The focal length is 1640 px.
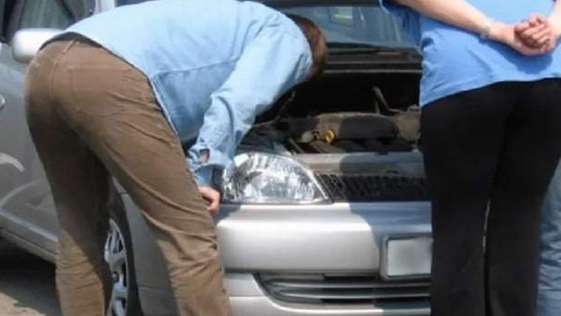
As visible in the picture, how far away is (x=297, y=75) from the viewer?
17.2ft

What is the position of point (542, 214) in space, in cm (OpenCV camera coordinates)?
(81, 18, 505)

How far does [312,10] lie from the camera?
6.65 m

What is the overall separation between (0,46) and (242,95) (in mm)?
2291

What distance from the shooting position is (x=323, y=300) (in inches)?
209

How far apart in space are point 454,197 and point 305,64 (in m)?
0.73

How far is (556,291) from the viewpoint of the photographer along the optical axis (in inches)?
202

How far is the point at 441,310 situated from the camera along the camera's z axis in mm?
4902

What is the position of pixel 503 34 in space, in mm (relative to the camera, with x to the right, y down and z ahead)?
(641, -355, 4674)

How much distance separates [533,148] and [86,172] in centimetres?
151

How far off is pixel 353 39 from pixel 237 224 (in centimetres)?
176

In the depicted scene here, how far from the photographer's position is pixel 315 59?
535 cm

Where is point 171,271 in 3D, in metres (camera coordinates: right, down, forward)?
(-0.34, 0.35, 5.09)

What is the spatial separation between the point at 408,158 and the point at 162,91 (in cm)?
102

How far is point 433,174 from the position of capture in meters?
4.84

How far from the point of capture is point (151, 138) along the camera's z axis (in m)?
5.02

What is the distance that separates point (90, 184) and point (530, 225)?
1.48 m

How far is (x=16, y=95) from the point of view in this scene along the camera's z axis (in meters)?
6.57
